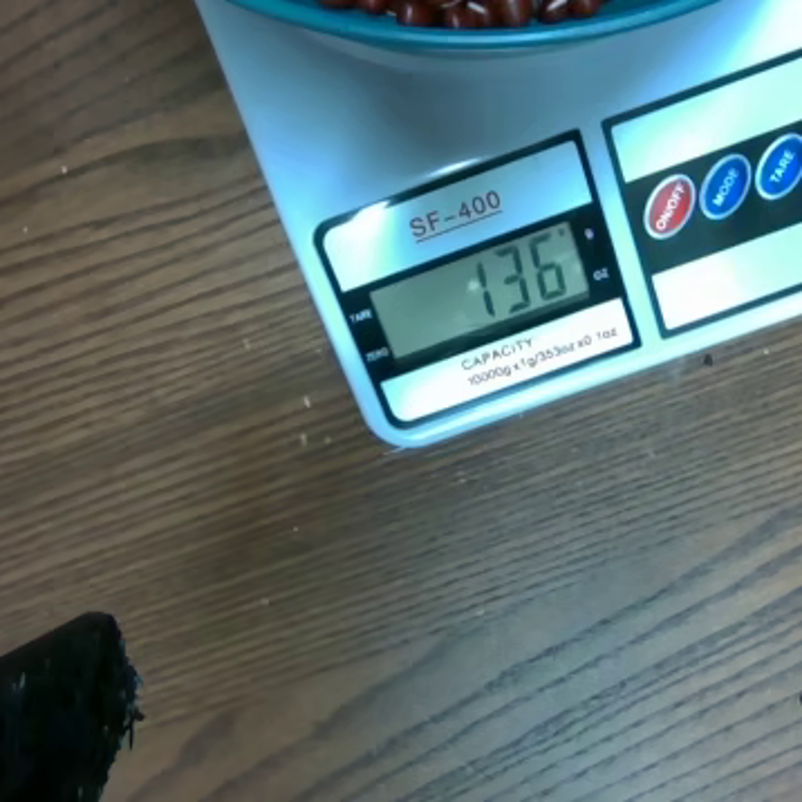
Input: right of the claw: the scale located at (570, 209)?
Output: Yes.
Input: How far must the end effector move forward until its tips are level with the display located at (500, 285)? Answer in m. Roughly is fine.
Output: Around 0.10 m forward.
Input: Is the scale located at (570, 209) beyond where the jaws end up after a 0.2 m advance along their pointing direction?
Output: No.
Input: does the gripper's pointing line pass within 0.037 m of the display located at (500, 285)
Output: Yes.
